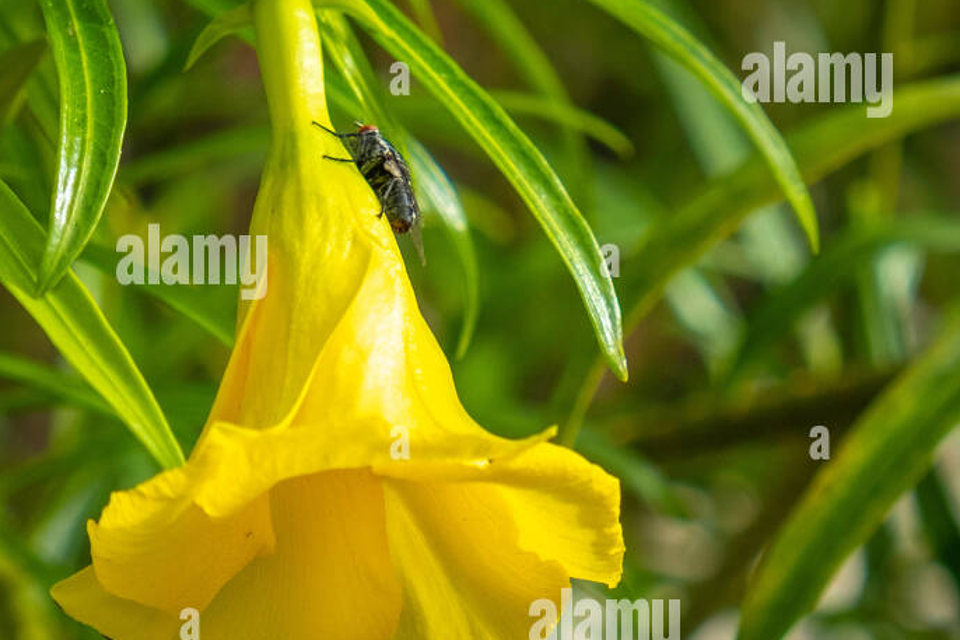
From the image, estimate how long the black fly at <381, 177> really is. 0.016 metres
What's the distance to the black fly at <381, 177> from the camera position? 0.190 metres
